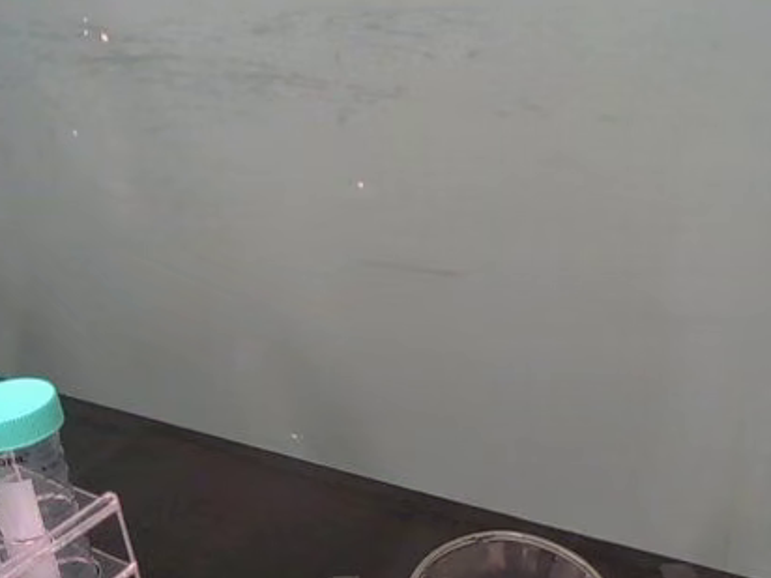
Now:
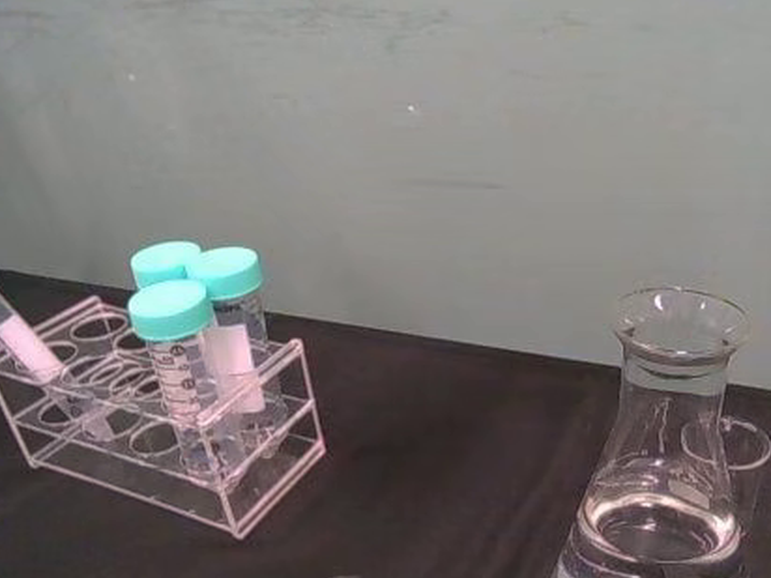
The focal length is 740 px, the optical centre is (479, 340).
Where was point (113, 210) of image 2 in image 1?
[51, 267]
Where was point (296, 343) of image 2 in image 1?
[112, 496]
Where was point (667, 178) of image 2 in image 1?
[631, 279]
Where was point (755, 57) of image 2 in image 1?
[728, 157]
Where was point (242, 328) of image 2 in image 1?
[26, 484]
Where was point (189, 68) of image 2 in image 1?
[134, 127]
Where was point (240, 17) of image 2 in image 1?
[187, 79]
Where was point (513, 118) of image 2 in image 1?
[468, 204]
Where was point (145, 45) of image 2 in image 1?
[89, 101]
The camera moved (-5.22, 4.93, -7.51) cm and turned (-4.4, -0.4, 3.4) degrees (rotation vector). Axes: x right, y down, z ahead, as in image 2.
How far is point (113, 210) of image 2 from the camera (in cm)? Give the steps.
In image 1: (51, 267)
Lens distortion: small
Without the rotation = (51, 267) rotated by (4.4, 0.4, -3.4) degrees = (49, 235)
Shift in x = 49 − 113 = -64 px
Pixels from centre = 49 − 479 = -430 px
Depth = (focal length × move right − pixels from centre × move ahead) / shift = (740 × (-5.22) − (-430) × (-7.51)) / (-64) = (-3862.8 − 3229.3) / (-64) = -7092.1 / (-64) = 110.8 cm
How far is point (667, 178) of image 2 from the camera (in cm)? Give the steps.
In image 1: (631, 279)
Lens distortion: small
Without the rotation = (631, 279) rotated by (4.4, 0.4, -3.4) degrees = (632, 212)
Shift in x = 632 − 667 = -35 px
Pixels from centre = 632 − 479 = 153 px
Depth = (focal length × move right − pixels from centre × move ahead) / shift = (740 × (-5.22) − 153 × (-7.51)) / (-35) = (-3862.8 − (-1149.03)) / (-35) = -2713.77 / (-35) = 77.5 cm
